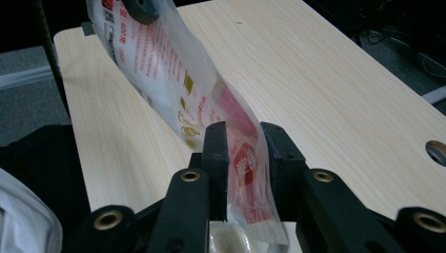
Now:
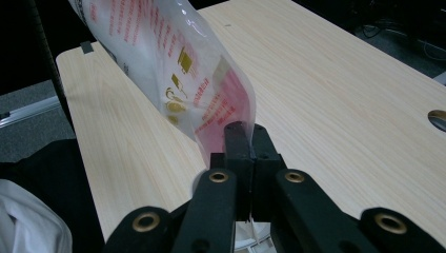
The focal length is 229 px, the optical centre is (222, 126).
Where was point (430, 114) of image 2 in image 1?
[427, 143]
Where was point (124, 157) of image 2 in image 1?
[123, 157]
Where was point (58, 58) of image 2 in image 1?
[56, 36]
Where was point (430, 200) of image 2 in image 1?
hidden
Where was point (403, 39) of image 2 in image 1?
[405, 50]
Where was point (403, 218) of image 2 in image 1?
on the gripper
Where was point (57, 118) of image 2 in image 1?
[47, 90]
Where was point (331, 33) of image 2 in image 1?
[342, 45]
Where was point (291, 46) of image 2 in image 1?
[301, 55]
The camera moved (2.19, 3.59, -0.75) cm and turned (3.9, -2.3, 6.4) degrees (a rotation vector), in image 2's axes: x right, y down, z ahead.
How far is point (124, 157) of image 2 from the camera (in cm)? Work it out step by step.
Same point in image 1: (123, 157)
Lens distortion: small
Without the rotation = (123, 157) rotated by (-3.9, 2.3, -6.4) degrees = (137, 183)
Disparity in y = 183 - 157 = 26 px
Pixels from centre = 183 - 126 = 57 px
Depth = (focal length · move down - pixels from centre · move ahead) / disparity = (229 · 3.59 - 57 · (-0.75)) / 26 = (822.11 - (-42.75)) / 26 = 864.86 / 26 = 33.3 cm
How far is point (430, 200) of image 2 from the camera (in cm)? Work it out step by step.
Same point in image 1: hidden, so can't triangulate
Estimated depth ≈ 28.9 cm
